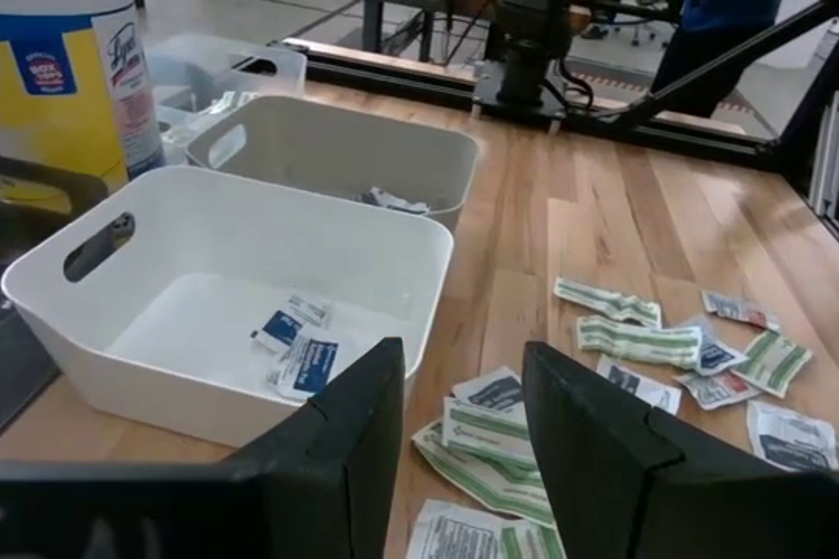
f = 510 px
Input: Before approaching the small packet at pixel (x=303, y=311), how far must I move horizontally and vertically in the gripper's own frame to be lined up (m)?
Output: left: 0.089, down: 0.072
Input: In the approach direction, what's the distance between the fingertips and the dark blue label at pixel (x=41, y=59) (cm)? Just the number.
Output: 19.4
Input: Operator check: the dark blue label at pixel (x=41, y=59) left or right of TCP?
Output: left
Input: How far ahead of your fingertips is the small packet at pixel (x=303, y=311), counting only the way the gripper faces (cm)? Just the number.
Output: 20.2
